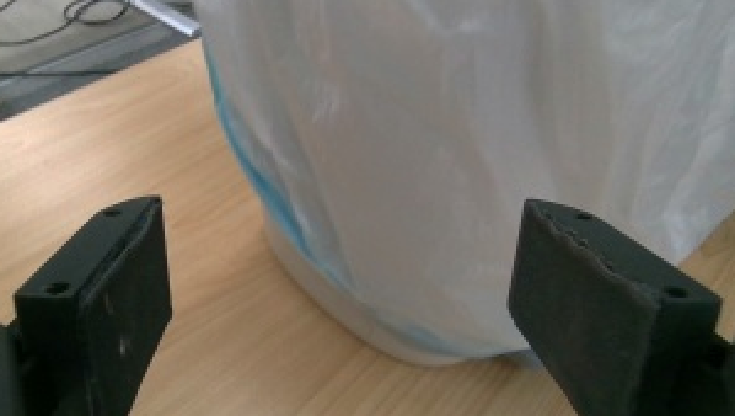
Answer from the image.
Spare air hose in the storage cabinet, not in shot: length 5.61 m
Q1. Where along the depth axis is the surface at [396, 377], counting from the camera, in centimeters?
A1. Depth: 30.5 cm.

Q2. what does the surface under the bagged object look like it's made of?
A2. It looks like light wood or a wood-grain laminate.

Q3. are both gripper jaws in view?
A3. Yes, there's a dark jaw on each side of the frame.

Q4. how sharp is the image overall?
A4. Fairly soft and blurry

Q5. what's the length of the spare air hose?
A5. 5.61 m

